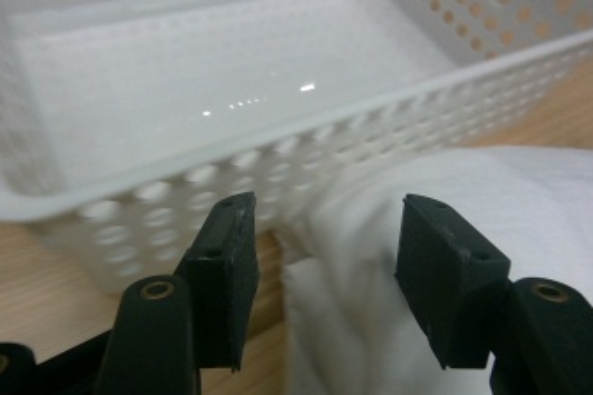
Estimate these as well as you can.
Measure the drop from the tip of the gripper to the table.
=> around 6.7 cm
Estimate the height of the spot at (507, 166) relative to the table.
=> around 2.8 cm
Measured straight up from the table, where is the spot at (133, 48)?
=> around 0.0 cm
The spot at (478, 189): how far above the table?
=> around 2.7 cm
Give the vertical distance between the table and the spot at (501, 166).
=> around 2.8 cm
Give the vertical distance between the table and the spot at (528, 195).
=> around 2.9 cm
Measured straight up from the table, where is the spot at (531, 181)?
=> around 3.0 cm
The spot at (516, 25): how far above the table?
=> around 4.2 cm
